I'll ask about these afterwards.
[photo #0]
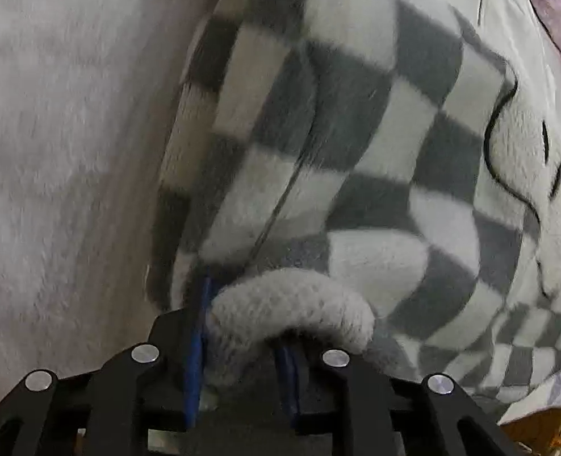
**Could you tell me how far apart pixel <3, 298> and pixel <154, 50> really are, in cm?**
15.7

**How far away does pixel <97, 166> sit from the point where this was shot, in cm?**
15.8

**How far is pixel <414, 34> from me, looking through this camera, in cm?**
16.1

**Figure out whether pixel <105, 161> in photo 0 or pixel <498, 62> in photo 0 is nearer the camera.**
pixel <105, 161> in photo 0

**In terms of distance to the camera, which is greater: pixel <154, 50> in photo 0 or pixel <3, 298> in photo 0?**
pixel <154, 50> in photo 0

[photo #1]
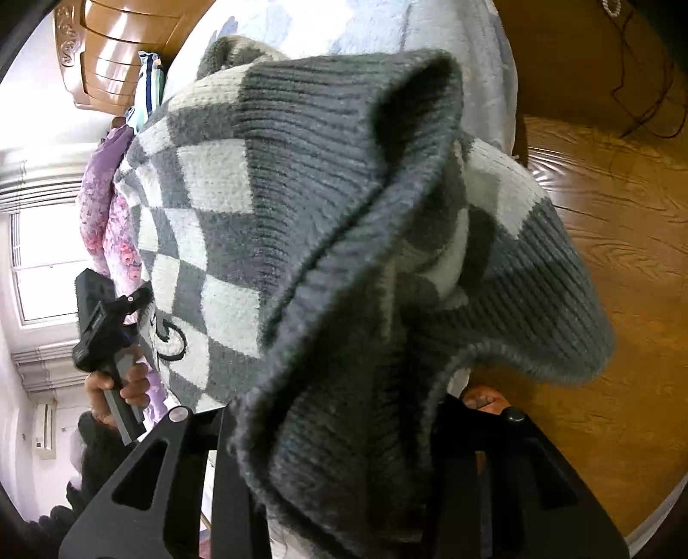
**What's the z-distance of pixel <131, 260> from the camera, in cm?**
56.9

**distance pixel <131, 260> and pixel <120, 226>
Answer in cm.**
10.9

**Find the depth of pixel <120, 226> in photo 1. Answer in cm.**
54.7

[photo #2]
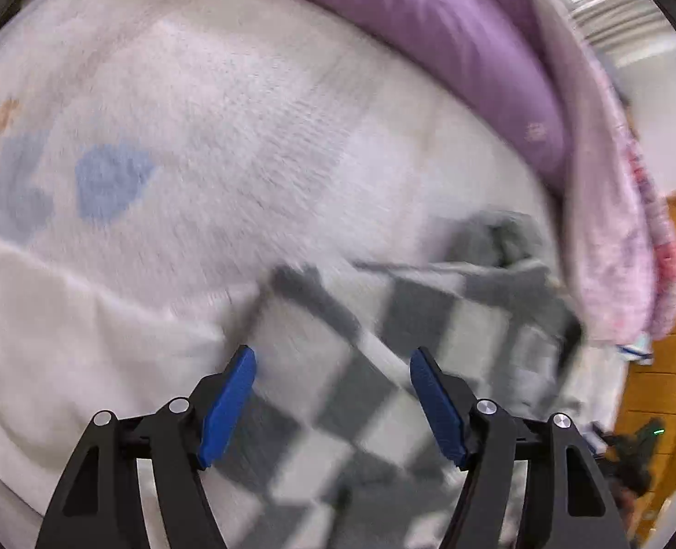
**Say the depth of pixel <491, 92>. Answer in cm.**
25.0

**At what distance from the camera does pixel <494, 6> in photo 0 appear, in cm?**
29.4

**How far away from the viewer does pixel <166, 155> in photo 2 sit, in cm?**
13.3

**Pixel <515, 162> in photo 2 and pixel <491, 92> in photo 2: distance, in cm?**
9.5

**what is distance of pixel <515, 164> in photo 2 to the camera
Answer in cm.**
28.9

